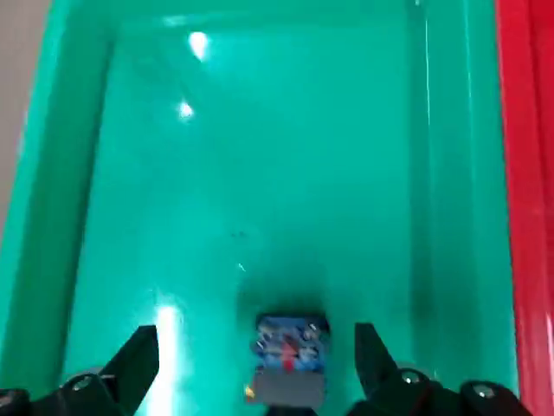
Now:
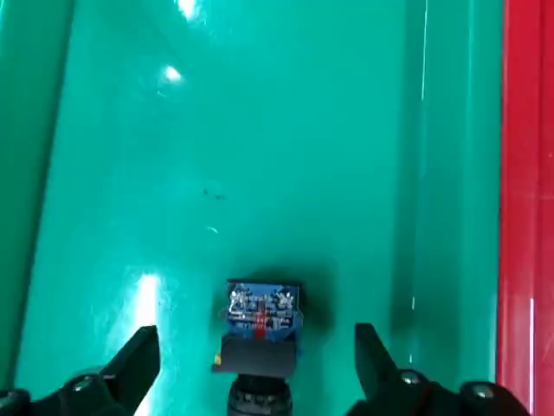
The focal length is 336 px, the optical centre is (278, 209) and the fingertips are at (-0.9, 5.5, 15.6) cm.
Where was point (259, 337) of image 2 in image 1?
[287, 368]
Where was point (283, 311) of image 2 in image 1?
[308, 342]
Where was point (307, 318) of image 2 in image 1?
[331, 347]
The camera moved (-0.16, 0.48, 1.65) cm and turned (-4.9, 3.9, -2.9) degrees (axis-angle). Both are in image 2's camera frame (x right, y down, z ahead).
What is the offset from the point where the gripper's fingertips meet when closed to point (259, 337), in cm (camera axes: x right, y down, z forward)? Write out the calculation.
In image 1: (287, 368)
Lens distortion: small
Without the rotation = (287, 368) rotated by (4.9, -3.9, 2.9) degrees = (257, 334)
Parallax in y = 334 - 337 = -3 px, too small to triangulate
Depth by eye: about 14.5 cm
Right of the camera = (x - centre x) * depth / focal length = (259 - 278) * 14.5 / 336 = -0.8 cm
Down from the camera = (y - centre y) * depth / focal length = (337 - 209) * 14.5 / 336 = 5.5 cm
Offset = (right, down, depth) - fingertips = (-0.8, 5.5, 14.5) - (-0.9, 5.5, 15.6) = (0.1, 0.0, -1.1) cm
Between the fingers? yes
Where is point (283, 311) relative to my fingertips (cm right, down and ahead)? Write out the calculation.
In image 1: (308, 342)
Lens distortion: small
Without the rotation = (308, 342) rotated by (4.9, -3.9, 2.9) degrees = (279, 310)
Parallax in x = 279 - 283 = -4 px, too small to triangulate
Depth by eye: about 14.7 cm
Right of the camera = (x - centre x) * depth / focal length = (283 - 278) * 14.7 / 336 = 0.2 cm
Down from the camera = (y - centre y) * depth / focal length = (311 - 209) * 14.7 / 336 = 4.5 cm
Offset = (right, down, depth) - fingertips = (0.2, 4.5, 14.7) - (-0.9, 5.5, 15.6) = (1.1, -1.0, -0.9) cm
Between the fingers? maybe
